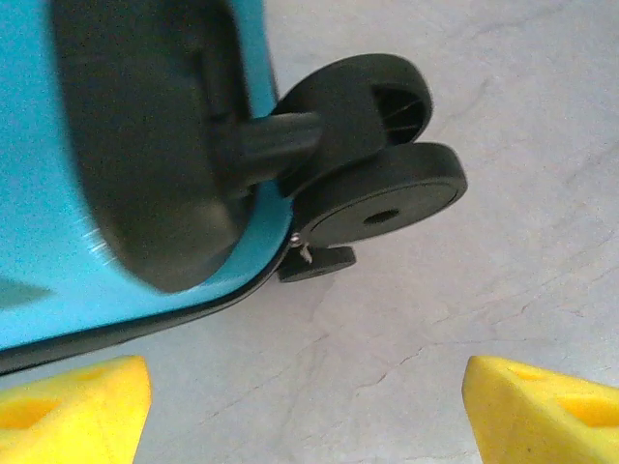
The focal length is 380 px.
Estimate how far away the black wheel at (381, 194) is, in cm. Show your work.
True span ≈ 5.2 cm
Edge pixels: (301, 233), (456, 159)
Span in the image = √((456 - 301)² + (233 - 159)²) = 172 px
Depth = focal length × true span / span in the image = 380 × 5.2 / 172 = 11.5 cm
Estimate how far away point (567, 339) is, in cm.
31.9
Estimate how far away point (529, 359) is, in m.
0.310
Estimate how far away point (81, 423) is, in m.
0.066
